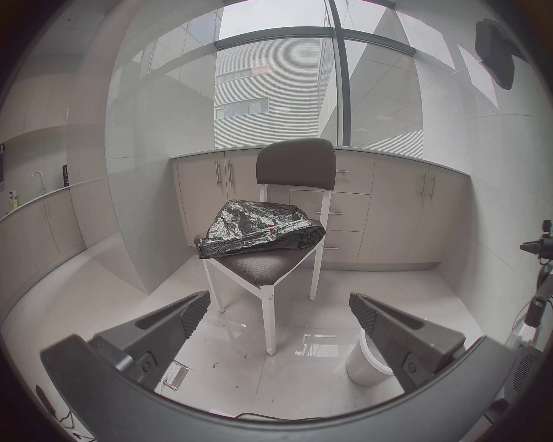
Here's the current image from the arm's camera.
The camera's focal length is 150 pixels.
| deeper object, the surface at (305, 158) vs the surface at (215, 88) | surface at (215, 88) |
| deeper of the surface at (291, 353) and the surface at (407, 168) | surface at (407, 168) |
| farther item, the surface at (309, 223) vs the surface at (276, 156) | surface at (276, 156) |
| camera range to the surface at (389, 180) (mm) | 673 |
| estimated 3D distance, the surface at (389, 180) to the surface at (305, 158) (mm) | 509 |
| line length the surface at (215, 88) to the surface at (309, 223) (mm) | 1613 |
